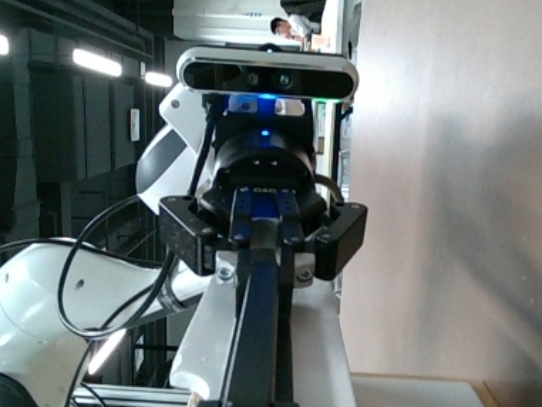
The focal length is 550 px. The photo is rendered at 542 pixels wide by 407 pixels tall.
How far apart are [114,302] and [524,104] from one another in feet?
1.330

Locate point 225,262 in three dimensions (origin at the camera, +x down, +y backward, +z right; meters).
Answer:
(0.029, -0.270, -0.022)

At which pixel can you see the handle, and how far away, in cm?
(255, 330), 18.6 cm

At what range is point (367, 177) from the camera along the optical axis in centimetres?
108.3

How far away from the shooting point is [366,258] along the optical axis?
3.387 feet

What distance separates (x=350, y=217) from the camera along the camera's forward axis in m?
0.299

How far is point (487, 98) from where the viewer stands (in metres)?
0.433

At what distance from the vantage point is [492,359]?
1.245 feet

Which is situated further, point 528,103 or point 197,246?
point 528,103

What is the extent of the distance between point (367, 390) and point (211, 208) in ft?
0.547

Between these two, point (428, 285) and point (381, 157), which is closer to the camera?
point (428, 285)

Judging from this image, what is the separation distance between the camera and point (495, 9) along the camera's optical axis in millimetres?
426

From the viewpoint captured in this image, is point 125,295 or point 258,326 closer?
point 258,326

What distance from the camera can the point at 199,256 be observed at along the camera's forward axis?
286mm

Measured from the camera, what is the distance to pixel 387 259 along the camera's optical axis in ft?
2.665

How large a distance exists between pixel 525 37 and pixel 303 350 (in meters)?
0.269

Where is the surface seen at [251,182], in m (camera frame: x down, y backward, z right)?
(-0.011, -0.312, -0.011)

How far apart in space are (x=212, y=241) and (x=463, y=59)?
0.338 metres
